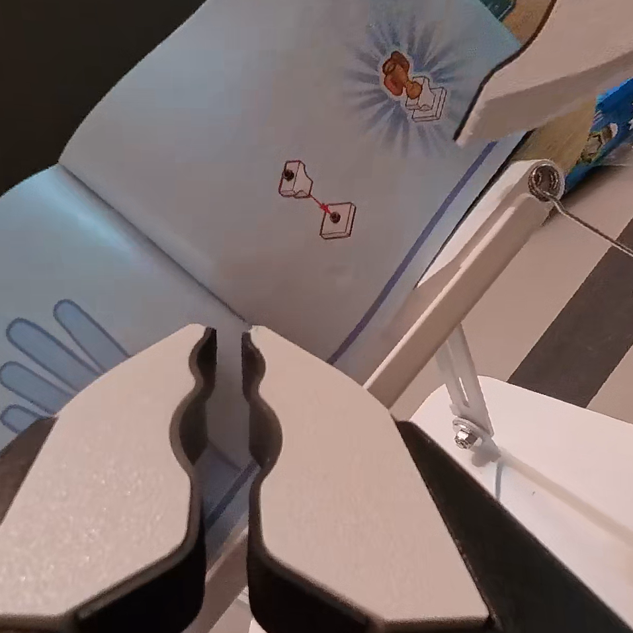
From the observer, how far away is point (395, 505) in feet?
0.258

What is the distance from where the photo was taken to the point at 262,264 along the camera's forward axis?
0.519ft

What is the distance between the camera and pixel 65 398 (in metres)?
0.131

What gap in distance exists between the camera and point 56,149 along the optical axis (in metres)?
0.140

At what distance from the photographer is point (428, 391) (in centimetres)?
37.4

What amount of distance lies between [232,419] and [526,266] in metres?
0.319

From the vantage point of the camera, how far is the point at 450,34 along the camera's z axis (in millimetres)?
192

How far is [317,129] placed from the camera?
0.169 metres

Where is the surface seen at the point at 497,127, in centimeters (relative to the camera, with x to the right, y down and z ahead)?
(4.8, -5.1, 16.8)

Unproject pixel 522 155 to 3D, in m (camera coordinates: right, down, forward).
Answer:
(0.067, -0.052, 0.203)

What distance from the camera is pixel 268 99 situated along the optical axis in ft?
0.541

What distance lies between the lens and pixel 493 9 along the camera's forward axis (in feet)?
0.658

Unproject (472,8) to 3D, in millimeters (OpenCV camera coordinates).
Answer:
(47, -98, 197)
